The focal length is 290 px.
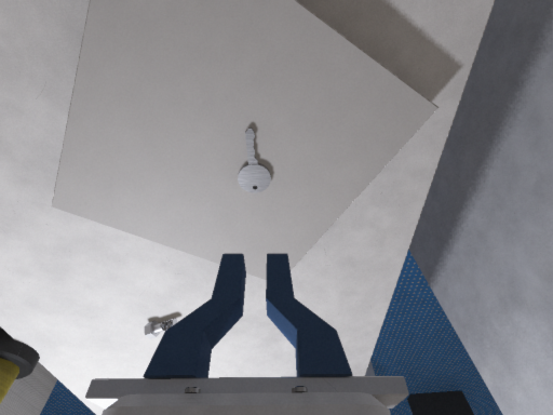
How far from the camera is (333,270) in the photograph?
0.353 meters

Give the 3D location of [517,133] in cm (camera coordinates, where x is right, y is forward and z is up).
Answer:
(46.1, 55.9, 14.1)

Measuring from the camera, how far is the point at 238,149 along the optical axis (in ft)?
0.748

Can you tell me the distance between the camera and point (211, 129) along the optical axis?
0.217m

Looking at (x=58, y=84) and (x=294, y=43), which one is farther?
(x=58, y=84)

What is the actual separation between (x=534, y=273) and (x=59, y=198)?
2.401 ft

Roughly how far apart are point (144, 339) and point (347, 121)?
409mm

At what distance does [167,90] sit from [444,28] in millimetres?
196

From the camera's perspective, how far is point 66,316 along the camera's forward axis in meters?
0.380

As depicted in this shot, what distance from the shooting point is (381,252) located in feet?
1.108

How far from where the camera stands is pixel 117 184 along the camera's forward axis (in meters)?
0.241

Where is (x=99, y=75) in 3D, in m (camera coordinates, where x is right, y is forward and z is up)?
(-0.115, 0.191, 0.086)

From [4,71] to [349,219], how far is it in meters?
0.305

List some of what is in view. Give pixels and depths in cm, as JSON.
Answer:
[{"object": "bolt", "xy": [157, 328], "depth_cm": 38.5}, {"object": "box", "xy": [198, 110], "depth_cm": 20.8}, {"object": "key", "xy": [253, 169], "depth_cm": 23.5}]

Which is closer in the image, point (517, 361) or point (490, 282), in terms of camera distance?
point (517, 361)

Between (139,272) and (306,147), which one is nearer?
(306,147)

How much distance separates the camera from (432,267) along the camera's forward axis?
2.897 feet

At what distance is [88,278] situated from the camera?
33.9cm
